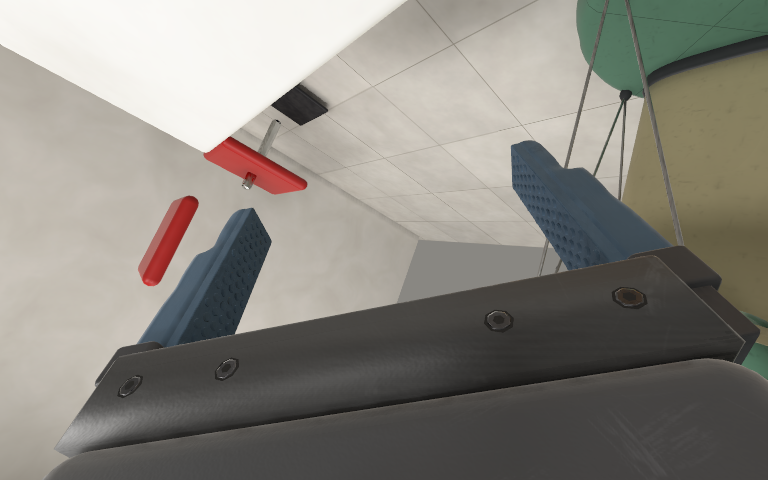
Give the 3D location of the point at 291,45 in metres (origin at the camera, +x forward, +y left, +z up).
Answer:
(0.339, 0.090, 0.190)

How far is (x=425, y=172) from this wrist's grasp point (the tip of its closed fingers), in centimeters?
222.8

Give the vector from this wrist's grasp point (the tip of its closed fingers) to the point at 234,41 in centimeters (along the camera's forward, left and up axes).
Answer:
(21.3, 15.6, 19.0)

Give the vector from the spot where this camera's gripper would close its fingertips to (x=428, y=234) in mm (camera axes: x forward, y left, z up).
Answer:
(3559, -476, 40)

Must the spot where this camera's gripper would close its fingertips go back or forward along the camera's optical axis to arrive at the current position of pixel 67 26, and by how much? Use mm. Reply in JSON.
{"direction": "forward", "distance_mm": 310}

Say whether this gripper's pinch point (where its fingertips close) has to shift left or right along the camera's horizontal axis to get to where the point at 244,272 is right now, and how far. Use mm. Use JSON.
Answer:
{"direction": "left", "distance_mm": 53}

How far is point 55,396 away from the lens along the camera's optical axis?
6.990 ft

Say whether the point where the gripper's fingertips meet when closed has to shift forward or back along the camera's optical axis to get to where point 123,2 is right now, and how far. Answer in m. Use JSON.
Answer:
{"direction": "forward", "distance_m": 0.217}

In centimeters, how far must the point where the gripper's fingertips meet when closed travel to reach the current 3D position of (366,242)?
333.9

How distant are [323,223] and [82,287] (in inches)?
68.24

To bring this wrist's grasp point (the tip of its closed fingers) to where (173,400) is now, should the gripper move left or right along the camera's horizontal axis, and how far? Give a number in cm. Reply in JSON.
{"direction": "left", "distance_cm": 3.7}

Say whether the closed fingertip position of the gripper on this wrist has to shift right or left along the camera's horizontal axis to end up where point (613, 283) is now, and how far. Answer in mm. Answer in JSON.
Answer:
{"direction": "right", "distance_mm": 40}

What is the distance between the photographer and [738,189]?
2.053 feet

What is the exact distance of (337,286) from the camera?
3.31 m

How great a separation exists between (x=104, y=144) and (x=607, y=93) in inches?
108.67

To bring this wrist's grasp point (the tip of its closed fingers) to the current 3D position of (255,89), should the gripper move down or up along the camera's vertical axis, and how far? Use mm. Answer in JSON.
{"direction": "up", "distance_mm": 174}

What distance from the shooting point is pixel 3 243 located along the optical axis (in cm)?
197.0

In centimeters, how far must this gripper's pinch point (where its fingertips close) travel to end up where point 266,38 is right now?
28.6

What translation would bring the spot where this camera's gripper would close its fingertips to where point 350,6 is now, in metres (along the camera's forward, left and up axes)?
(0.119, 0.025, 0.163)

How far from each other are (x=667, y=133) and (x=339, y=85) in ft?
4.58
